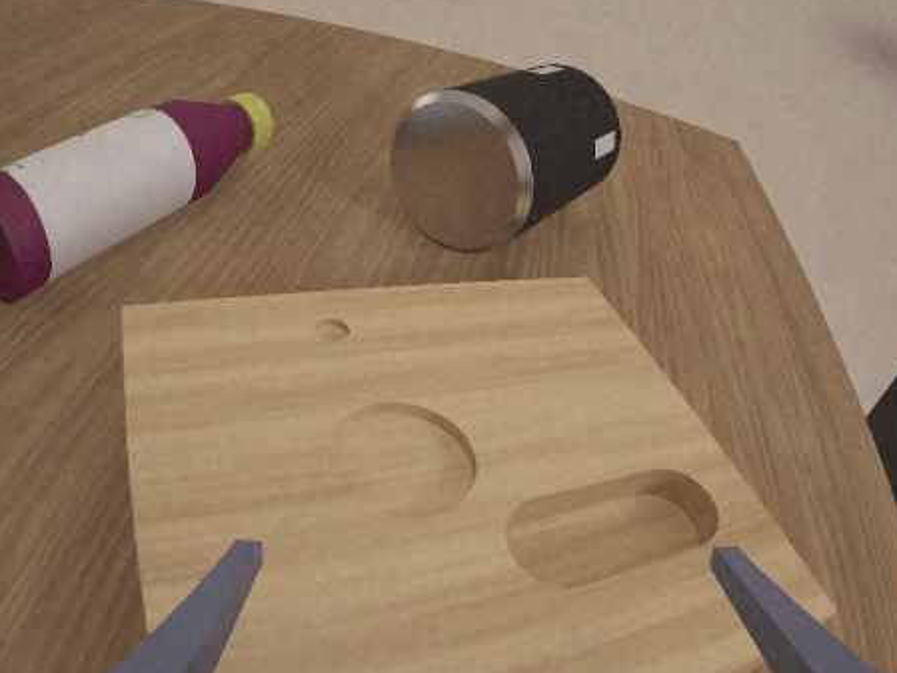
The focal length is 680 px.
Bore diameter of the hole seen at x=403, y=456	4 cm
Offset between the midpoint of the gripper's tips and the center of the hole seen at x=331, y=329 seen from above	11 cm
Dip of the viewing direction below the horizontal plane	39°
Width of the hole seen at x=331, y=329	1 cm
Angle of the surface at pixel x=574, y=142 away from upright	32°
